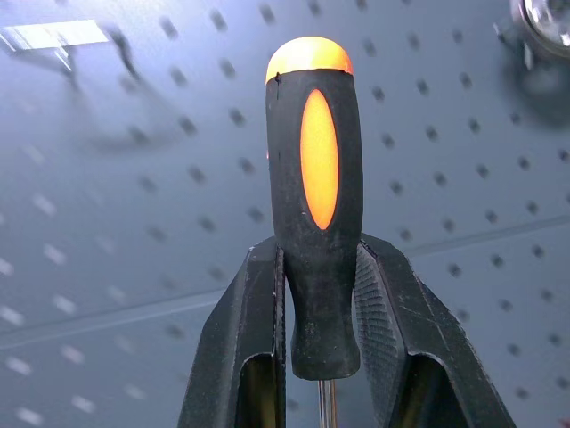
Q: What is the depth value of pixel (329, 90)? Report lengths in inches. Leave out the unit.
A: 3.3
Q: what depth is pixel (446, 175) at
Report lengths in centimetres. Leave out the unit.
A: 20.4
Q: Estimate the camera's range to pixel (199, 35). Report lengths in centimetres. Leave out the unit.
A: 19.3
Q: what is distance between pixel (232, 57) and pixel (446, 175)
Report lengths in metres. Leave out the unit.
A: 0.140
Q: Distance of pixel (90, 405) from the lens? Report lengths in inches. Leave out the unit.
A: 7.5
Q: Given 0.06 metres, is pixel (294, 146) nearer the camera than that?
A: No.
